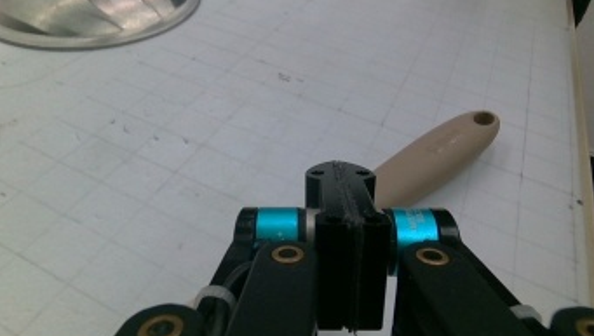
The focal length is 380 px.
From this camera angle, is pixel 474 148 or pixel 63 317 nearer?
pixel 63 317

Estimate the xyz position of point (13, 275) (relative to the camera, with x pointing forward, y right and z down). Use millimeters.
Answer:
(129, -98, 37)

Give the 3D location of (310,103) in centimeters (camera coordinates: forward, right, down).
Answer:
(20.8, 0.8, -3.5)

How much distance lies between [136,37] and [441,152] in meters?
0.19

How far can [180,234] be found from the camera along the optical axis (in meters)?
0.15

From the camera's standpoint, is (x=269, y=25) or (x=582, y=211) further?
(x=269, y=25)

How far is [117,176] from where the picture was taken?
0.16 meters

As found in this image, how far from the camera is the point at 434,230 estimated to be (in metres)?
0.07

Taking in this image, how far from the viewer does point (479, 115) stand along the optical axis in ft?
0.61

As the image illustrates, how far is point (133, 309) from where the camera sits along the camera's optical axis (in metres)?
0.12

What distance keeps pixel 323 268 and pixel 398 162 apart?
0.335ft

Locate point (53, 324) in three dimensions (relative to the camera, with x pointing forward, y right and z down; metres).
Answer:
(0.119, -0.078, 0.050)

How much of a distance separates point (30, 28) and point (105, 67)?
0.06 m

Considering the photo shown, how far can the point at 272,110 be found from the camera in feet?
0.66

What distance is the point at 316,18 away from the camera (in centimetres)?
27.8

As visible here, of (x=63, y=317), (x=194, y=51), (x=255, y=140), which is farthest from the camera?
(x=194, y=51)

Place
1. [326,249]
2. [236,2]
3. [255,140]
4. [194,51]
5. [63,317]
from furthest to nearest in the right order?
1. [236,2]
2. [194,51]
3. [255,140]
4. [63,317]
5. [326,249]

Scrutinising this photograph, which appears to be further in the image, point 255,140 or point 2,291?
point 255,140

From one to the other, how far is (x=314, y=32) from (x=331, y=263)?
22.1cm

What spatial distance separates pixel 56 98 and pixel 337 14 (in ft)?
0.64

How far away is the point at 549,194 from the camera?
17.6 cm

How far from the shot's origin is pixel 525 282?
0.467 feet

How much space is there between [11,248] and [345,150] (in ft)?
0.47
